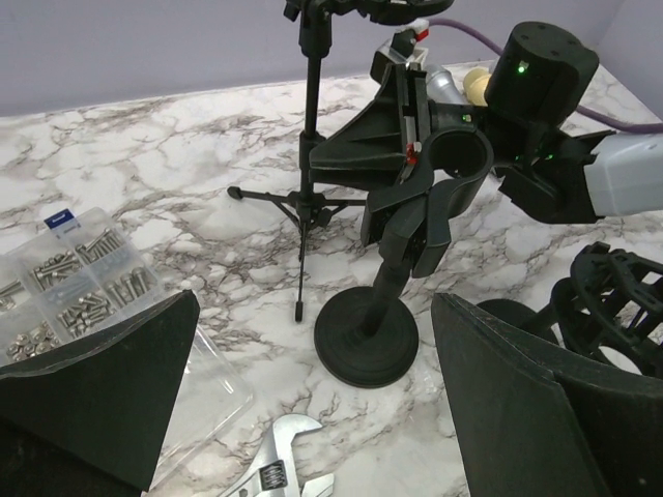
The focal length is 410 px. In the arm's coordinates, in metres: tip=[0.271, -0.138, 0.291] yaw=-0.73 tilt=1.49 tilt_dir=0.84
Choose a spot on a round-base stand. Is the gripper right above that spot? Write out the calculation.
Round-base stand: pixel (365, 361)
Going straight down, the gripper lands at: (299, 444)
Error right in the picture ≈ 0.060 m
Error up in the picture ≈ 0.074 m
Picture right, in the arm's axes = (cos(yaw), sin(yaw)) = (cos(-0.73), sin(-0.73)) = (0.745, -0.667)
Picture up, in the arm's axes = (-sin(yaw), cos(yaw)) = (0.667, 0.745)
Move = error right × picture right + error up × picture up = 0.060 × (0.745, -0.667) + 0.074 × (0.667, 0.745) = (0.094, 0.015) m
New position = tip + move = (0.271, -0.138) + (0.094, 0.015) = (0.365, -0.123) m
Length of the move = √(0.094² + 0.015²) = 0.095 m
Lined up (within 0.02 m)? 0.095 ≥ 0.02, so no
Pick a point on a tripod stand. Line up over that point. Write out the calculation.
Tripod stand: pixel (312, 214)
Going straight down, the gripper lands at: (299, 444)
Error right in the picture ≈ 0.000 m
Error up in the picture ≈ 0.222 m
Picture right, in the arm's axes = (cos(yaw), sin(yaw)) = (cos(-0.73), sin(-0.73)) = (0.745, -0.667)
Picture up, in the arm's axes = (-sin(yaw), cos(yaw)) = (0.667, 0.745)
Move = error right × picture right + error up × picture up = 0.000 × (0.745, -0.667) + 0.222 × (0.667, 0.745) = (0.148, 0.165) m
New position = tip + move = (0.271, -0.138) + (0.148, 0.165) = (0.419, 0.027) m
Length of the move = √(0.148² + 0.165²) = 0.222 m
Lined up before the move (within 0.02 m)? 0.222 ≥ 0.02, so no
